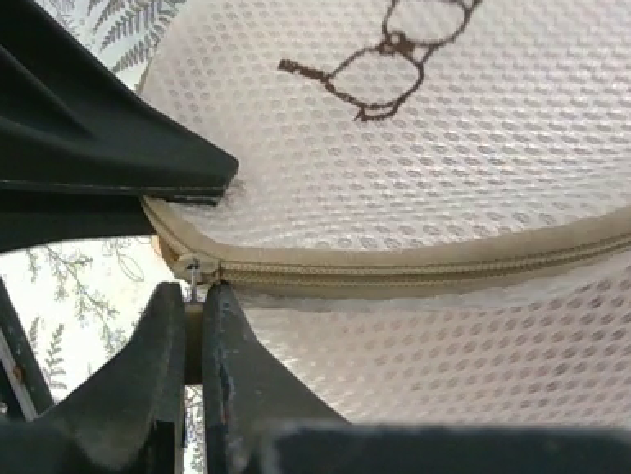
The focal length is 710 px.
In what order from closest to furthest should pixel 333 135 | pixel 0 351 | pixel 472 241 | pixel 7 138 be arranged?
pixel 7 138 → pixel 472 241 → pixel 333 135 → pixel 0 351

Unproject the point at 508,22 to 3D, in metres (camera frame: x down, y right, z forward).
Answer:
(-0.056, 0.049, 0.191)

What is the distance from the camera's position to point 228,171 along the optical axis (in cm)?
16.4

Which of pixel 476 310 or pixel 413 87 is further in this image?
pixel 413 87

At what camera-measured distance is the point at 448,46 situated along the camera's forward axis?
7.41 inches

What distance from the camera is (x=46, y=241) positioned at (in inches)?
5.75

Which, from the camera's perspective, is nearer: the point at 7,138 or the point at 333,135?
the point at 7,138

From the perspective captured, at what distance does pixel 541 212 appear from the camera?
0.159 metres

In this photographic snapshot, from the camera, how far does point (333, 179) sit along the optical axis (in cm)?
16.8

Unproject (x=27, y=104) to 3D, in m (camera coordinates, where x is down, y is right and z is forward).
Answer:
(-0.029, -0.063, 0.146)

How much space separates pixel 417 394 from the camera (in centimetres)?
16.5

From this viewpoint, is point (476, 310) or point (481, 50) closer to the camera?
point (476, 310)

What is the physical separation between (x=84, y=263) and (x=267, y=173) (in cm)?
22.1

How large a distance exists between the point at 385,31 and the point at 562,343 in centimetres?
8.9

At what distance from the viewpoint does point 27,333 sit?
376 mm

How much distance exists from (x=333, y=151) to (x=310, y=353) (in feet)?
0.159

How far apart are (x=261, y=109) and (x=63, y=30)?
0.053 metres

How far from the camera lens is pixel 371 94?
0.597 ft

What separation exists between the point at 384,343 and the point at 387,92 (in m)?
0.064

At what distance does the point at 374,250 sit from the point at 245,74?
6.7cm

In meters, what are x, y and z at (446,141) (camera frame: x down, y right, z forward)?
(-0.022, 0.030, 0.172)

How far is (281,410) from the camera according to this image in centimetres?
8.2

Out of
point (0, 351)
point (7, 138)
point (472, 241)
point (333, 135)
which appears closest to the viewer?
point (7, 138)
